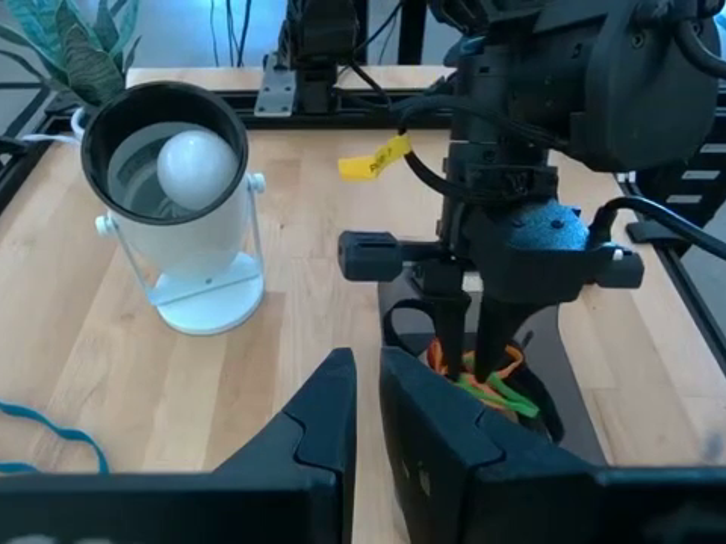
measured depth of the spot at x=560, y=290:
25.3 centimetres
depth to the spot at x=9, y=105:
239.9 centimetres
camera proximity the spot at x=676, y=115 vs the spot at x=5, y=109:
the spot at x=676, y=115
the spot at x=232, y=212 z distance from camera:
33.0 centimetres
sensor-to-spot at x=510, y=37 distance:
24.7 centimetres
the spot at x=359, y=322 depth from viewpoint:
45.0 centimetres
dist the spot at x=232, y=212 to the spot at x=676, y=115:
24.9 centimetres
